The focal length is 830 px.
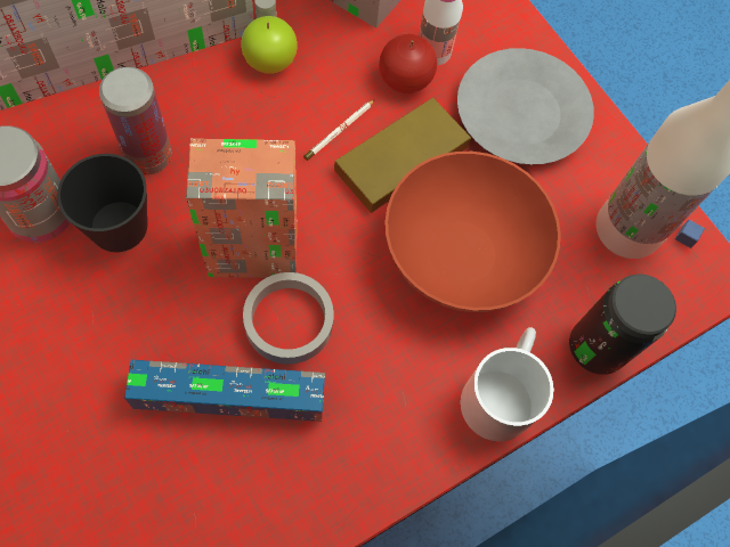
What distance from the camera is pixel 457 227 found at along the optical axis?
921 mm

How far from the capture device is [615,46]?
201.6 cm

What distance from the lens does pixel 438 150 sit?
0.935 metres

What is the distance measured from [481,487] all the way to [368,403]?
0.828m

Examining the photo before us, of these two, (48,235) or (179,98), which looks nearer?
(48,235)

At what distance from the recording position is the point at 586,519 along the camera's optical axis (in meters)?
0.741

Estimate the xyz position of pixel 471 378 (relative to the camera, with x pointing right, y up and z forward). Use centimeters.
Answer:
(10.3, -10.2, 80.2)

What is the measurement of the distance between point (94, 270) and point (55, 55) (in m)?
0.245

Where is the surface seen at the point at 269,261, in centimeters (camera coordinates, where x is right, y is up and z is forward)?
(-9.8, 1.2, 84.5)

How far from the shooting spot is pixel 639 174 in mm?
816

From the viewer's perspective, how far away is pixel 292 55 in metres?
0.958

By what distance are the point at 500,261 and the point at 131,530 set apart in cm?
46.8

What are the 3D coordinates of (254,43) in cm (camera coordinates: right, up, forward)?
(-12.6, 26.2, 93.8)

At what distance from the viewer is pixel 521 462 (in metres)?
1.614

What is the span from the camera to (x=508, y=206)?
912 millimetres

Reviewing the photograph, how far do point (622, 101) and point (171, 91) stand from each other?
1.303m

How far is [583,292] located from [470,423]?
0.656 ft

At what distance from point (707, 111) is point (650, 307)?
17.9 cm

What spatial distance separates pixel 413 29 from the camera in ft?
3.368
